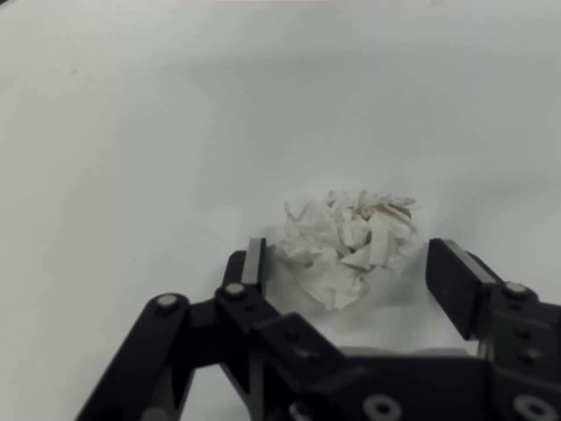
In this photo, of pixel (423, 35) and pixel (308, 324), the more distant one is pixel (423, 35).
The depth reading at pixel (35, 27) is 15.3 cm.
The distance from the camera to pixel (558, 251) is 16.8 cm.
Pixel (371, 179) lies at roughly 16.3 cm from the camera.
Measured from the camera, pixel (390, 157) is 16.3 cm away.
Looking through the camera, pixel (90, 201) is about 15.9 cm away.
